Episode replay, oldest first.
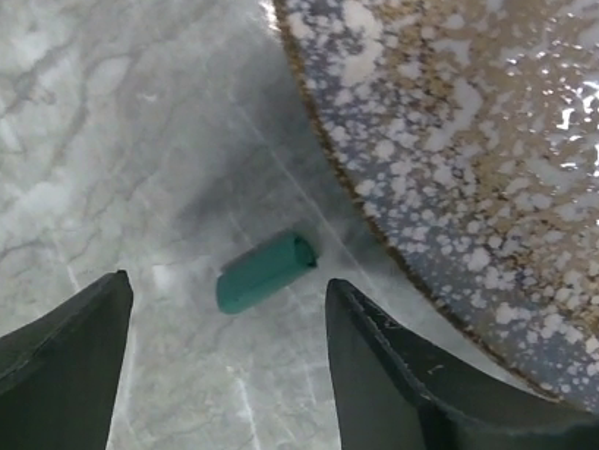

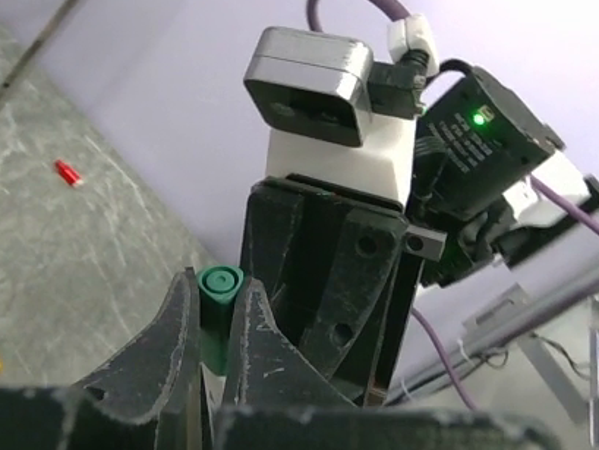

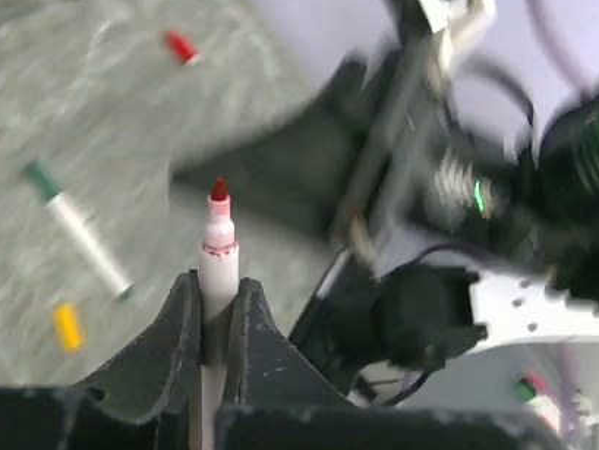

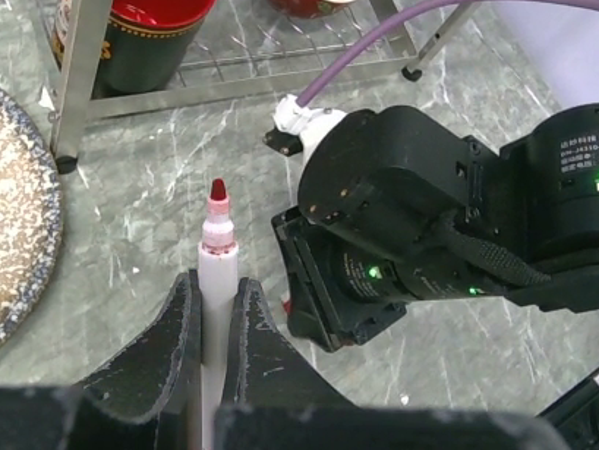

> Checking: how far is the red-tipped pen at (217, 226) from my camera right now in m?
0.12 m
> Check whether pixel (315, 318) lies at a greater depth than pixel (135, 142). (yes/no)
No
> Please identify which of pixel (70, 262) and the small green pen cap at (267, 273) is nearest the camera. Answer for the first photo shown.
The small green pen cap at (267, 273)
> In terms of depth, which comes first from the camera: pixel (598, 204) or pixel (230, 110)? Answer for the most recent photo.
Pixel (598, 204)
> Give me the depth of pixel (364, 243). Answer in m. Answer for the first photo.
0.16 m
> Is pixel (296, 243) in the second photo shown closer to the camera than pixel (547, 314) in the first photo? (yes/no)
No
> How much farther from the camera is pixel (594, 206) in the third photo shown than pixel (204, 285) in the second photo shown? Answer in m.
0.12 m
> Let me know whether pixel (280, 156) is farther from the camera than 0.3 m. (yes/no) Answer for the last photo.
Yes
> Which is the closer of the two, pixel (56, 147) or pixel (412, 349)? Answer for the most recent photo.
Pixel (56, 147)
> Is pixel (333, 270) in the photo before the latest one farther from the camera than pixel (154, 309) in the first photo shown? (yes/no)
Yes
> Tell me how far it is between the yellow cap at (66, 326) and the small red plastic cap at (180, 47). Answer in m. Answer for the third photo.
0.30 m
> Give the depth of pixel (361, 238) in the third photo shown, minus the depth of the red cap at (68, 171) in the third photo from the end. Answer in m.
-0.42 m
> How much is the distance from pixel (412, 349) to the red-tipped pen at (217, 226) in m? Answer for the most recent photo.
0.42 m
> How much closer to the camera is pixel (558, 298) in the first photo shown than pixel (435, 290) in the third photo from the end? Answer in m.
0.76 m
